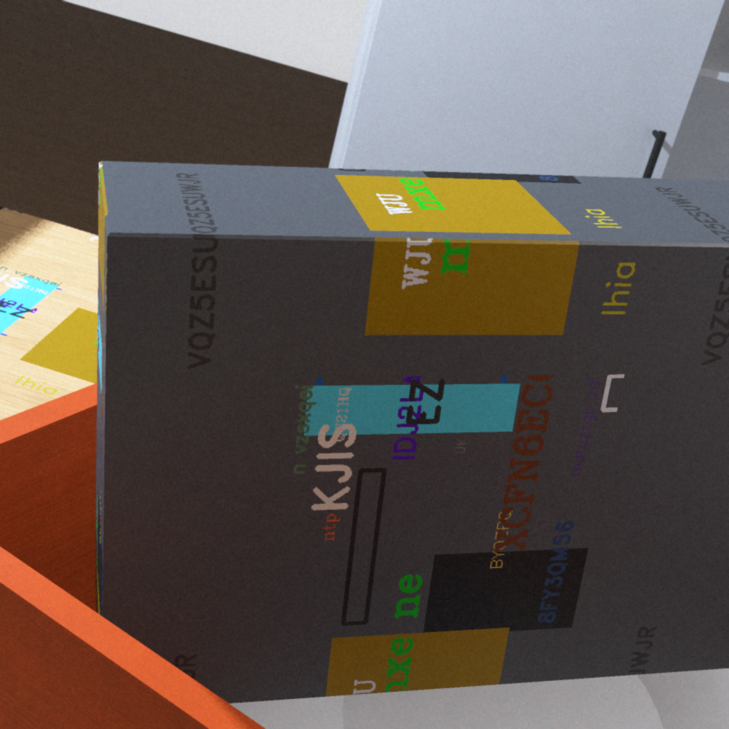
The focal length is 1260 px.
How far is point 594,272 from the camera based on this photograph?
351mm

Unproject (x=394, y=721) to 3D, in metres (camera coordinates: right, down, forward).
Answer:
(0.010, 0.121, 0.426)

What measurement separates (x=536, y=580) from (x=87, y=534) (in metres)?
0.176

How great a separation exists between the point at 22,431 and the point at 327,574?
0.116 m

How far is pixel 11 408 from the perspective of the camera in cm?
65.3

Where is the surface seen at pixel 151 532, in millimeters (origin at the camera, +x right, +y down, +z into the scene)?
(-60, 48, 357)

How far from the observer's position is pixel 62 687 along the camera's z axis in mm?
345

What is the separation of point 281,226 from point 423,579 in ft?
0.399

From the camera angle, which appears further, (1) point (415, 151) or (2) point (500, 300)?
(1) point (415, 151)

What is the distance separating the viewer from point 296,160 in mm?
3871

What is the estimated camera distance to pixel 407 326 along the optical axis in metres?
0.346

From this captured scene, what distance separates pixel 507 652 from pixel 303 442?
0.108 metres

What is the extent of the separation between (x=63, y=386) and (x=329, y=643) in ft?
1.122

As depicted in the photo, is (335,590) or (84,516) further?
(84,516)

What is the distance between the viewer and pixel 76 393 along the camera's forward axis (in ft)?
1.463

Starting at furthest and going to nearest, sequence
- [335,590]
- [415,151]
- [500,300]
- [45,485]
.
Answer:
1. [415,151]
2. [45,485]
3. [335,590]
4. [500,300]

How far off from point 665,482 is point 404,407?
0.091 meters

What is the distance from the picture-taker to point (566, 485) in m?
0.382

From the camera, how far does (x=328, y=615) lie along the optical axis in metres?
0.384

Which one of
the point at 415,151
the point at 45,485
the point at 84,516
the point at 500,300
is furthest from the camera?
the point at 415,151

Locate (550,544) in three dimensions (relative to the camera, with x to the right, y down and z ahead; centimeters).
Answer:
(5.7, 5.6, 39.0)

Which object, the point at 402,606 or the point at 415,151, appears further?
the point at 415,151

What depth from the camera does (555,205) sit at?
37.4 cm
